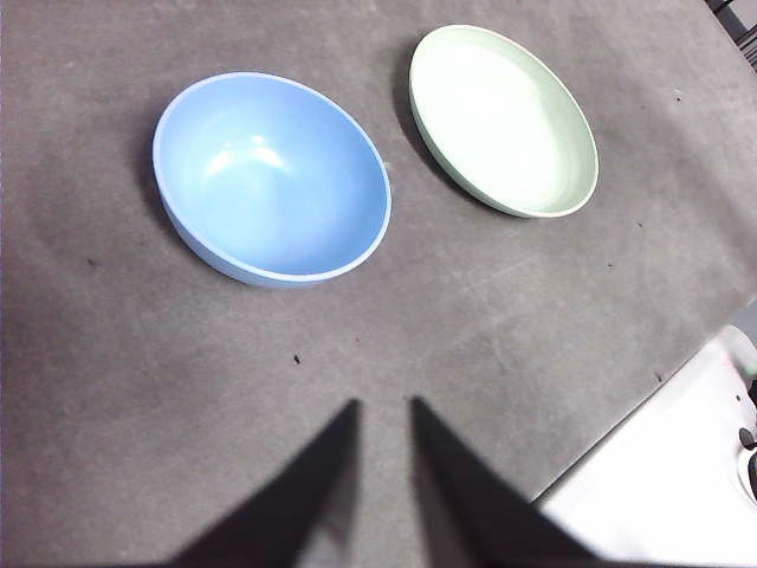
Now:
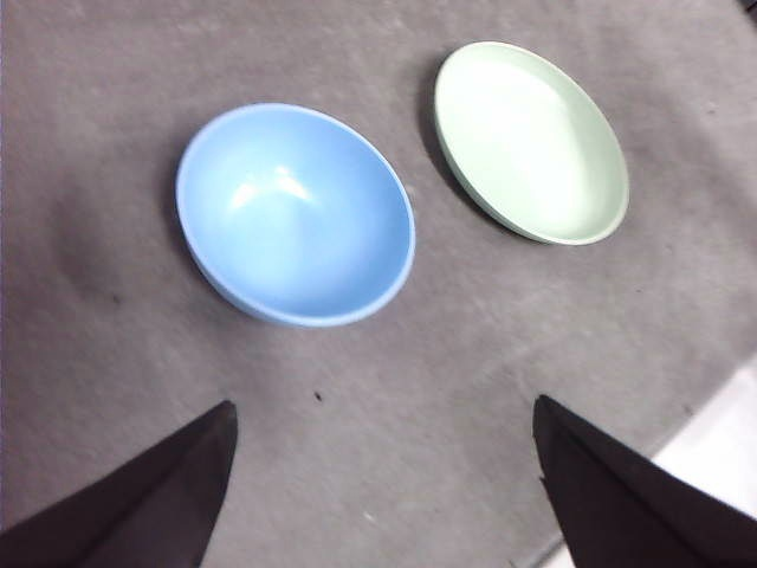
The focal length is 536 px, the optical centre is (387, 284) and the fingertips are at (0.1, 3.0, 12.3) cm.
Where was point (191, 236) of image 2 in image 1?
[169, 197]
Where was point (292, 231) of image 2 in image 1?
[269, 198]
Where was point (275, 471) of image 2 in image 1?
[254, 431]
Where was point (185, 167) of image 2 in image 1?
[161, 128]
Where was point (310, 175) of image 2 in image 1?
[287, 145]
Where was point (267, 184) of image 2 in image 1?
[244, 152]
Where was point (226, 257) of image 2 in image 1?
[203, 220]
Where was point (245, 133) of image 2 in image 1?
[222, 99]
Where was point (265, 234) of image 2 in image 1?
[242, 200]
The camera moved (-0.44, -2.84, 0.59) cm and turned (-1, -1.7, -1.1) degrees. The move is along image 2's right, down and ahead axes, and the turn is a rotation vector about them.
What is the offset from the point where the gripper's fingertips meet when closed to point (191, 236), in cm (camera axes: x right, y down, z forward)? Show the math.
In image 1: (169, 197)
Lens distortion: small
With the camera's turn undone = (169, 197) rotated by (1, 1.7, 1.1) degrees = (188, 184)
Disparity in y = 184 - 236 = -52 px
Pixels from centre = 184 - 284 = -100 px
Depth = (focal length · move down - pixels from centre · move ahead) / disparity = (536 · (-2.84) - (-100) · 0.59) / (-52) = (-1522.24 - (-59)) / (-52) = -1463.24 / (-52) = 28.1 cm
Right of the camera = (x - centre x) · depth / focal length = (191 - 387) · 28.1 / 536 = -10.3 cm
Down from the camera = (y - centre y) · depth / focal length = (236 - 284) · 28.1 / 536 = -2.5 cm
From the fingertips = (right, down, depth) - fingertips = (-10.3, -2.5, 28.1) - (0.1, 3.0, 12.3) = (-10.4, -5.5, 15.8) cm
Between the fingers? no
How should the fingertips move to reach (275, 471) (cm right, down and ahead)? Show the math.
In image 1: (254, 431)
Lens distortion: small
With the camera's turn undone = (254, 431) rotated by (1, 1.7, 1.1) degrees = (269, 418)
Disparity in y = 418 - 471 = -53 px
Pixels from centre = 418 - 284 = 134 px
Depth = (focal length · move down - pixels from centre · move ahead) / disparity = (536 · (-2.84) - 134 · 0.59) / (-53) = (-1522.24 - 79.06) / (-53) = -1601.3 / (-53) = 30.2 cm
Right of the camera = (x - centre x) · depth / focal length = (275 - 387) · 30.2 / 536 = -6.3 cm
Down from the camera = (y - centre y) · depth / focal length = (471 - 284) · 30.2 / 536 = 10.5 cm
From the fingertips = (right, down, depth) - fingertips = (-6.3, 10.5, 30.2) - (0.1, 3.0, 12.3) = (-6.4, 7.5, 17.9) cm
Between the fingers? no
